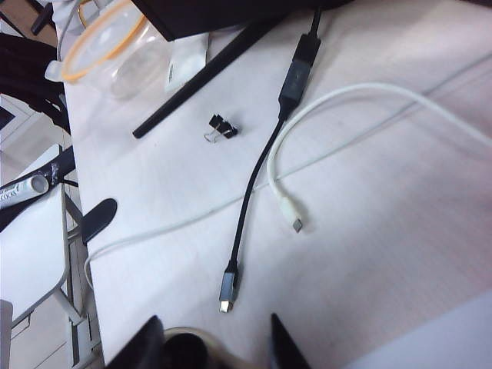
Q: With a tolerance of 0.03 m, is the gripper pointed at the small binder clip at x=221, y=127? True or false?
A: false
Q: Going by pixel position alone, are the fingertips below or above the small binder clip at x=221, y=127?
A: below
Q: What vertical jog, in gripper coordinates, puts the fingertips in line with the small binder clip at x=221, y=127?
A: down 5.1 cm
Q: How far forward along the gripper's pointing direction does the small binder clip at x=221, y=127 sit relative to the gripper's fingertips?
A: around 25.7 cm
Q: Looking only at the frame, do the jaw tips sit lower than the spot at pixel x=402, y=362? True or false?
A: false
